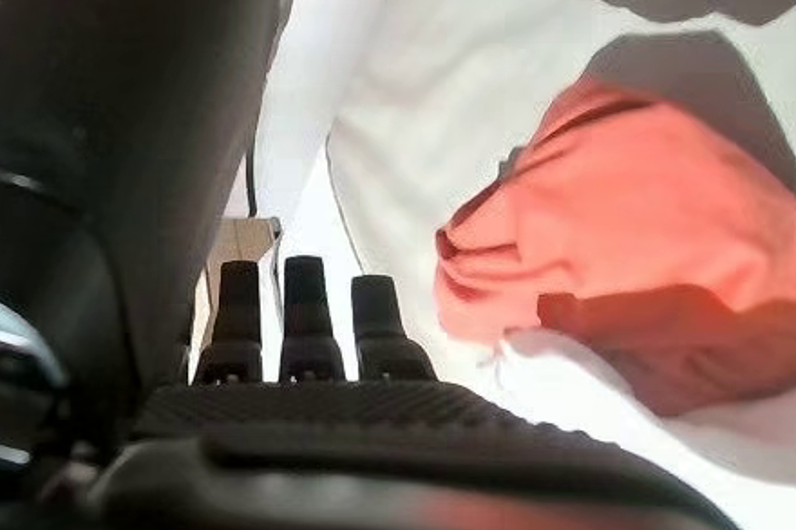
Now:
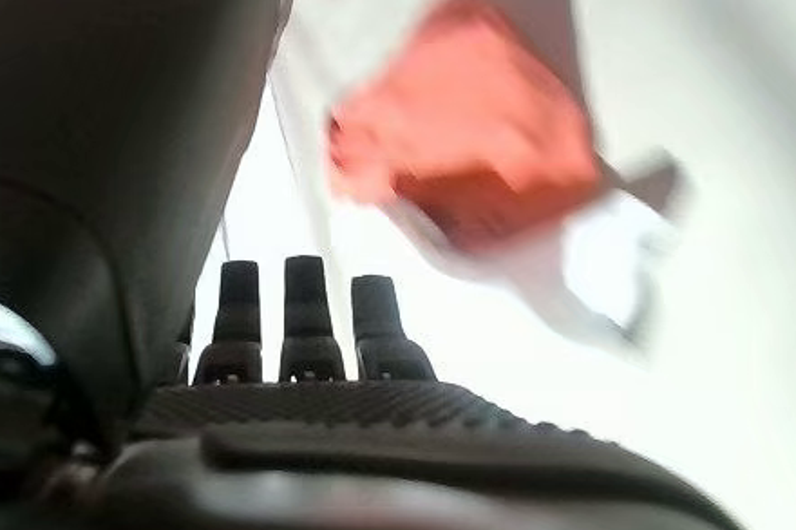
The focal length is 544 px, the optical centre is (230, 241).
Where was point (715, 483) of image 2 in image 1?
out of view
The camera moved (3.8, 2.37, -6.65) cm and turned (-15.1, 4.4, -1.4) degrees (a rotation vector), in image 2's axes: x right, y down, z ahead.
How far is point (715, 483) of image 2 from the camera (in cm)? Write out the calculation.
In image 1: out of view, so can't triangulate
Estimated depth: about 26.4 cm
